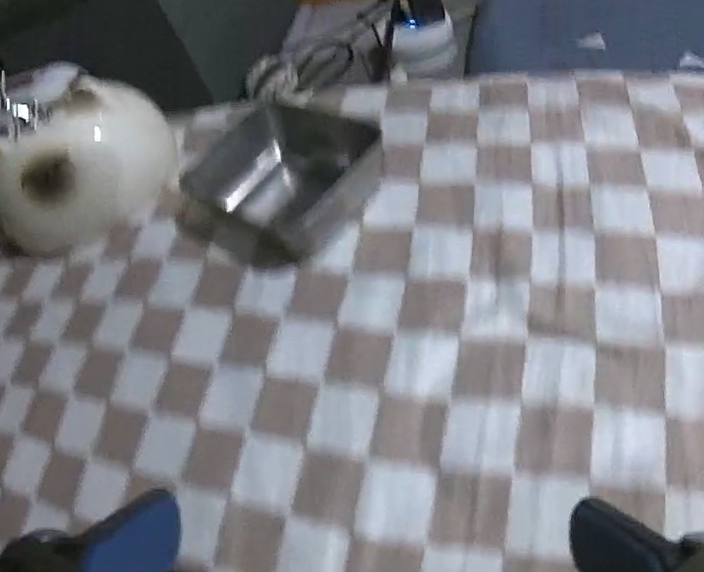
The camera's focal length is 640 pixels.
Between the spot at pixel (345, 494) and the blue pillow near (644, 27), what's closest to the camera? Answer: The spot at pixel (345, 494).
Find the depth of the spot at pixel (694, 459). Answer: Approx. 27.6 centimetres.
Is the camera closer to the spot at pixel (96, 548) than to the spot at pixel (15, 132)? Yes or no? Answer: Yes.
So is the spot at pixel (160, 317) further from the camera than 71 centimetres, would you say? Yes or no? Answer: No.
